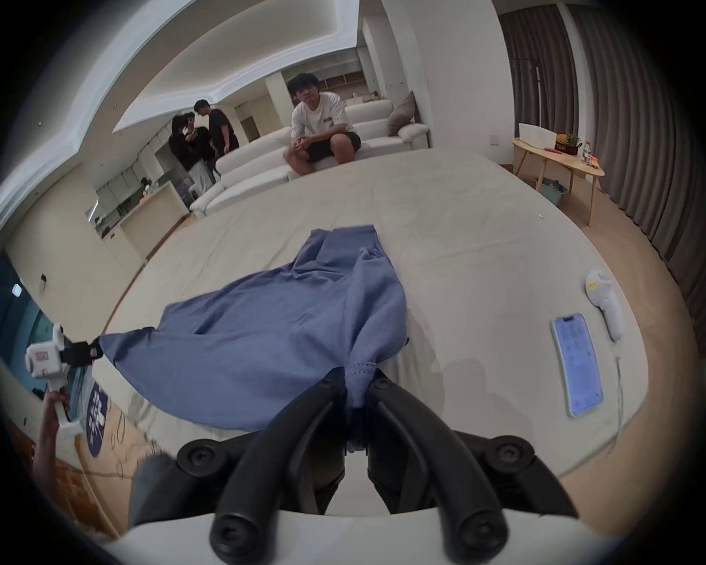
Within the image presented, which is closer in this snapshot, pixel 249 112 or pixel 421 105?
pixel 421 105

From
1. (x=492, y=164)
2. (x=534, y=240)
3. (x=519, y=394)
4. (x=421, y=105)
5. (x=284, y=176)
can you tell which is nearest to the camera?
(x=519, y=394)

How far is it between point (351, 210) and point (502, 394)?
52.3cm

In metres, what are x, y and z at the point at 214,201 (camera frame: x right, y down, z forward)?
(-1.633, -0.960, 2.006)

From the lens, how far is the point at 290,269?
1.299 feet

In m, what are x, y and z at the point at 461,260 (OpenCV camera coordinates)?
(0.192, -0.038, 0.338)

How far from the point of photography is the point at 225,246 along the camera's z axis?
62.7 centimetres

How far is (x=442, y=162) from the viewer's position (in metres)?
0.667

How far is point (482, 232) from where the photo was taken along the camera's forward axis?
368 mm

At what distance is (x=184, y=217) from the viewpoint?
3.567 meters

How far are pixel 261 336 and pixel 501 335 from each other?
0.348 meters

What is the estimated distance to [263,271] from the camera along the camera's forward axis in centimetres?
43.6

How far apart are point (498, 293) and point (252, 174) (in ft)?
9.002

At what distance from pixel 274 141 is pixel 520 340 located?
266.8cm

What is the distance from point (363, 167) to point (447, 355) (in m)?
0.814

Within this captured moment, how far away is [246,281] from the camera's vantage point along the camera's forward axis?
411mm

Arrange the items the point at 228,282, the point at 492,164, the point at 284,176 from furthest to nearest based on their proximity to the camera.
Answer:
the point at 284,176 > the point at 492,164 > the point at 228,282

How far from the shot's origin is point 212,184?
2.249 metres

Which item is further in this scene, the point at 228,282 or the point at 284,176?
the point at 284,176

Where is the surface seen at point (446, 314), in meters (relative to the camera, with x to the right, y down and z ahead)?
(0.137, 0.046, 0.283)

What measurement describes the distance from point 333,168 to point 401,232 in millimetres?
696

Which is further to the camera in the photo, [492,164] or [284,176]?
[284,176]

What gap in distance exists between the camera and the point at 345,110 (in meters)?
1.770
